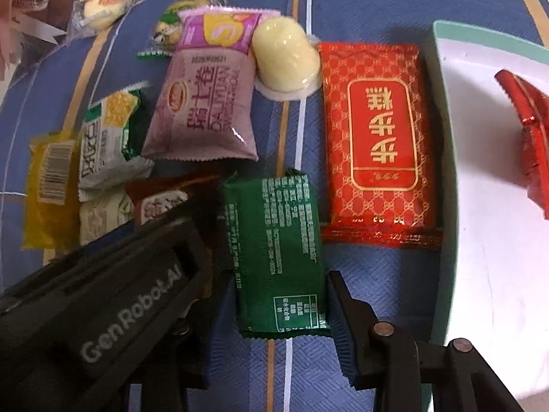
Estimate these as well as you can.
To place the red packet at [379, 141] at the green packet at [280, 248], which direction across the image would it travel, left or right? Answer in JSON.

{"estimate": "left"}

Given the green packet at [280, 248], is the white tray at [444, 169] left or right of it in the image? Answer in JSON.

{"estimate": "right"}

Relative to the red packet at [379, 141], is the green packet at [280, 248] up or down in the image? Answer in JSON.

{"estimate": "down"}

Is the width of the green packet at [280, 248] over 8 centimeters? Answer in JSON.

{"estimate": false}

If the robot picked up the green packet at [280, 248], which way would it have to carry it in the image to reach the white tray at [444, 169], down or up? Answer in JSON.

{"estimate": "up"}

